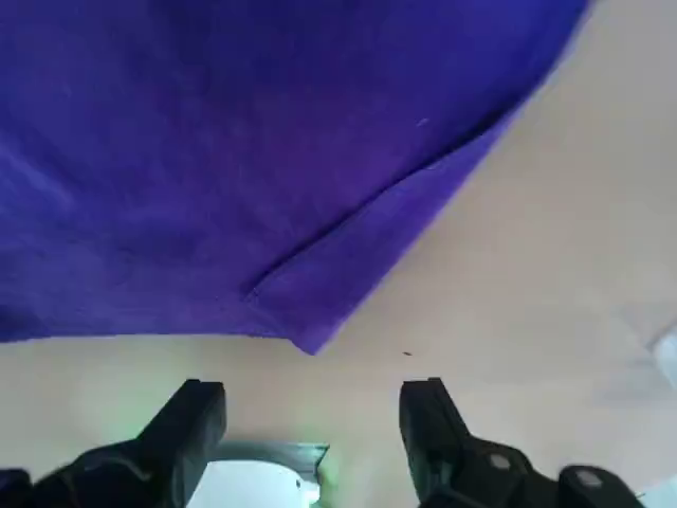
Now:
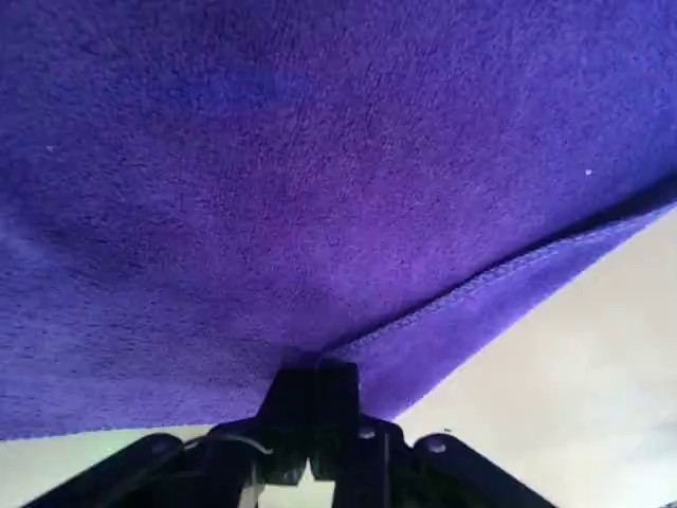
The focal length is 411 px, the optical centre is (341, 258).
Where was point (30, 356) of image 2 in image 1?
[76, 273]
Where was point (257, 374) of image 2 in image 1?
[226, 290]
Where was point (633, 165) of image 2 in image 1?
[455, 114]
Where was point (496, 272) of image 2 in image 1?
[379, 203]
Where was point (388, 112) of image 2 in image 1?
[255, 95]
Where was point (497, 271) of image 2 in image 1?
[379, 203]
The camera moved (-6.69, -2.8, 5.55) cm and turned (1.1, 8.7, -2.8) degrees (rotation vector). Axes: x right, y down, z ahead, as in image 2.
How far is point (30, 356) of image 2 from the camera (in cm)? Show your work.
Same point in image 1: (76, 273)
Lens distortion: small
With the camera's turn undone = (76, 273) rotated by (-1.1, -8.7, 2.8) degrees = (-24, 267)
Parallax in y = 267 - 356 = -89 px
Pixels from centre = 267 - 258 = 9 px
Depth = (focal length × move down - pixels from centre × move ahead) / parallax = (411 × (-2.8) - 9 × 5.55) / (-89) = (-1150.8 - 49.95) / (-89) = -1200.75 / (-89) = 13.5 cm
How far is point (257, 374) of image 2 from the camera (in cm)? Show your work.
Same point in image 1: (226, 290)
Lens distortion: small
With the camera's turn undone = (226, 290) rotated by (-1.1, -8.7, 2.8) degrees = (153, 292)
Parallax in x = 153 - 257 = -104 px
Pixels from centre = 153 - 341 = -188 px
Depth = (focal length × move right - pixels from centre × move ahead) / parallax = (411 × (-6.69) - (-188) × 5.55) / (-104) = (-2749.59 - (-1043.4)) / (-104) = -1706.19 / (-104) = 16.4 cm
